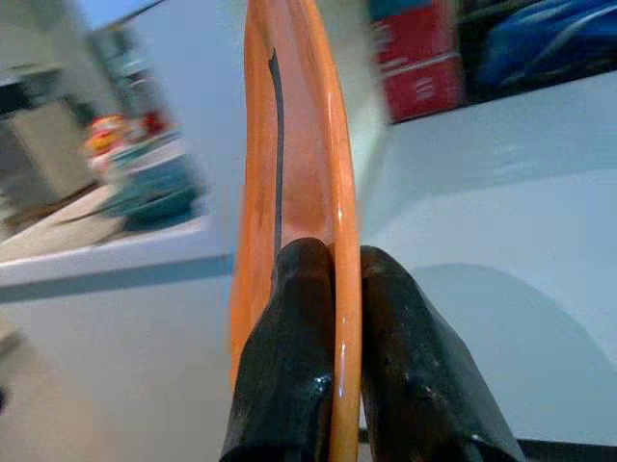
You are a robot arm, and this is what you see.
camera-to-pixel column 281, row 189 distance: 6.3 inches
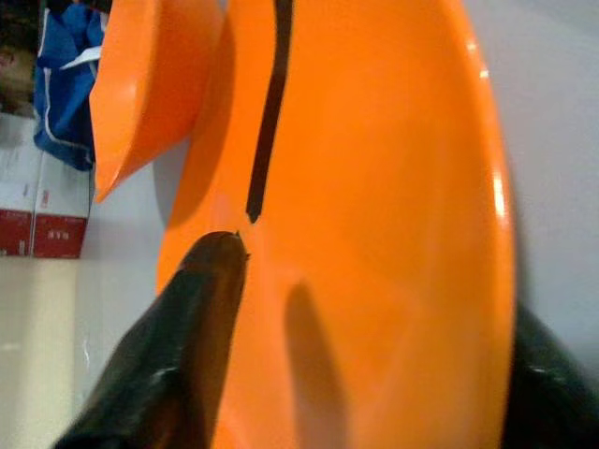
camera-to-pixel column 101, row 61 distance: 12.6 inches
